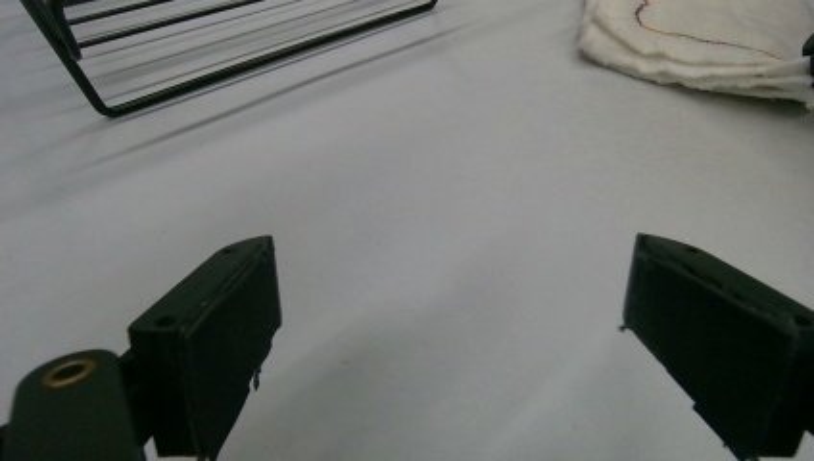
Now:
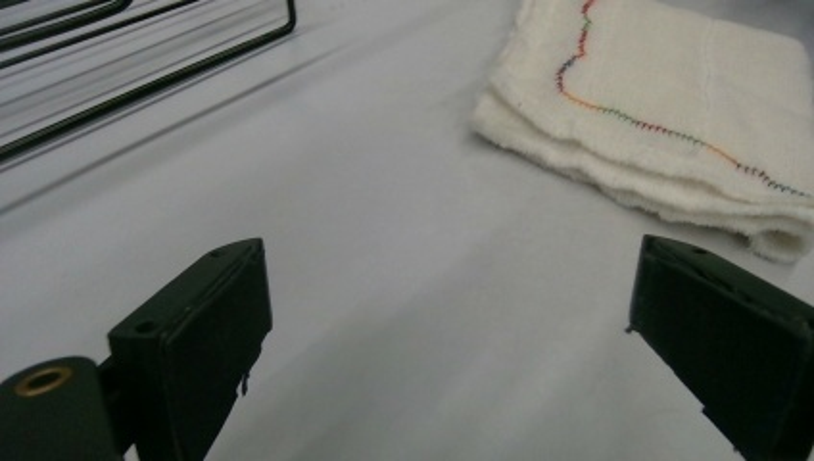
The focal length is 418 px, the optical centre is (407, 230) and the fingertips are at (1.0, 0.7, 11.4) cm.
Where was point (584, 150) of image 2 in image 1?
[667, 59]
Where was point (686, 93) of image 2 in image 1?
[731, 23]
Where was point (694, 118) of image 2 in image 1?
[742, 36]
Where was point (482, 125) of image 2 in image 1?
[591, 47]
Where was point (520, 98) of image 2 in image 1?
[617, 26]
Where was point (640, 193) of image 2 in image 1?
[718, 75]
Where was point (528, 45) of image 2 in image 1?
out of view
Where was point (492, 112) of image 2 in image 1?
[597, 36]
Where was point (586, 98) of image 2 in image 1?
[660, 29]
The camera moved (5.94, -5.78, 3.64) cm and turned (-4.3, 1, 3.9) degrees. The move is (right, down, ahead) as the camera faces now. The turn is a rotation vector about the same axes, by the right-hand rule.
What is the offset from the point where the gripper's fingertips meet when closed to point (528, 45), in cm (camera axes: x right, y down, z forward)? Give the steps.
In image 1: out of view, so can't triangulate
Depth by eye ≈ 20.3 cm
Right of the camera = (x - centre x) · depth / focal length = (528 - 407) · 20.3 / 418 = 5.9 cm
Down from the camera = (y - centre y) · depth / focal length = (45 - 230) · 20.3 / 418 = -9.0 cm
Offset = (right, down, depth) - fingertips = (5.9, -9.0, 20.3) - (1.0, 0.7, 11.4) = (4.9, -9.7, 8.9) cm
Between the fingers? no
